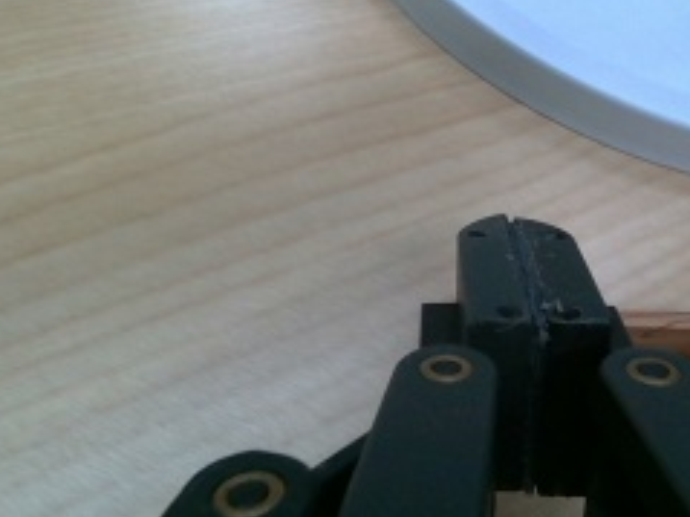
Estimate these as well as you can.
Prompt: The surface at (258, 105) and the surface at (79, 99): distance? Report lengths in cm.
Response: The distance is about 3.3 cm.

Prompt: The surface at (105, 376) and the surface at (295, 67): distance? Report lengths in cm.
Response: The distance is about 7.1 cm.

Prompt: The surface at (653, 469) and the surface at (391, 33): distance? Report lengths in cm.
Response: The distance is about 11.2 cm.

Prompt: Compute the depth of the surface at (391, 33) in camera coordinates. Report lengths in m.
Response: The camera is 0.140 m from the surface at (391, 33).

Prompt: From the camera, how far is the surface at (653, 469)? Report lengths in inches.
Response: Roughly 2.1 in.

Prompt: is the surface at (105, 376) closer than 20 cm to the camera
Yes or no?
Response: yes

